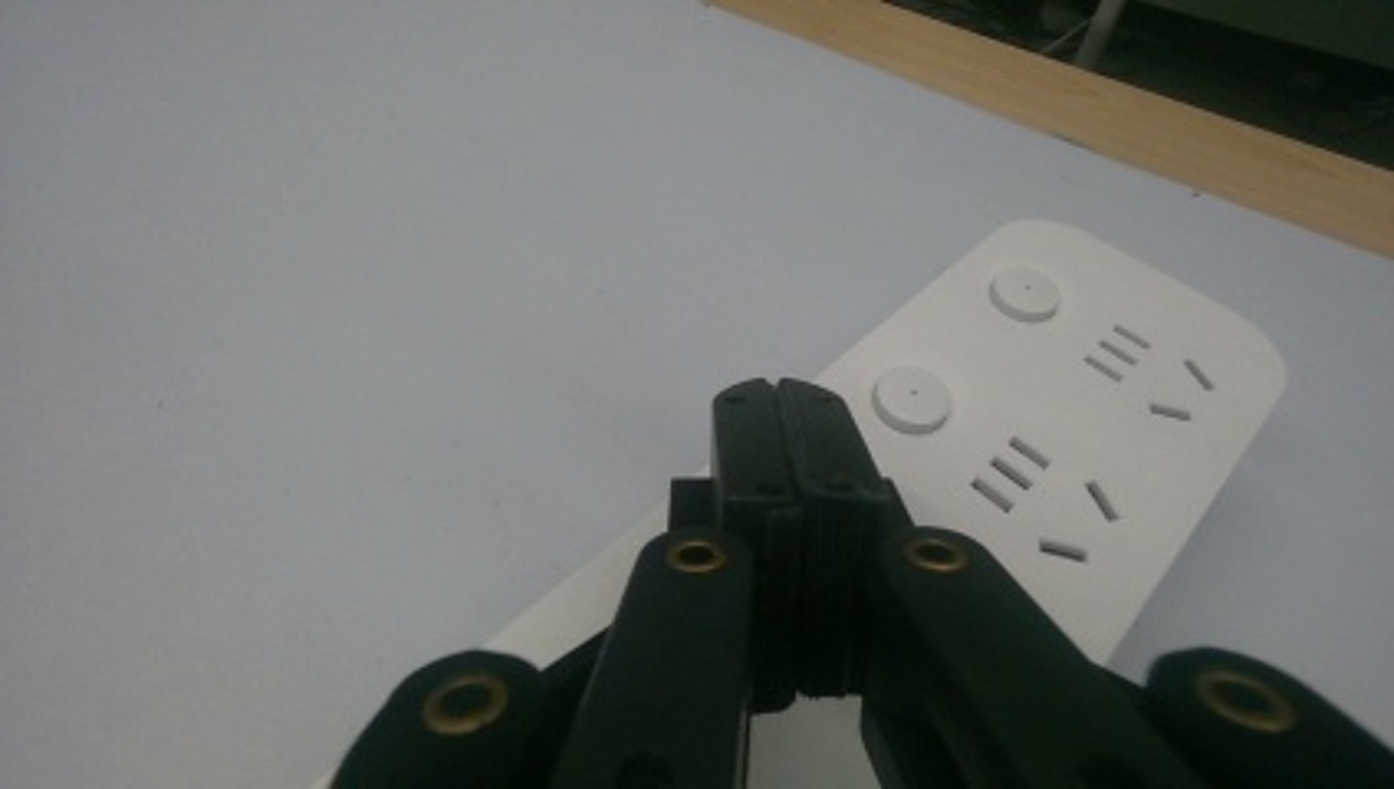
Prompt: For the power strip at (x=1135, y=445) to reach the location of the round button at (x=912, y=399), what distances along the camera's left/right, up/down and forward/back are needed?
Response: left by 42 mm, up by 9 mm, forward by 1 mm

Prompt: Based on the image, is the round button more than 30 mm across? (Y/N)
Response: N

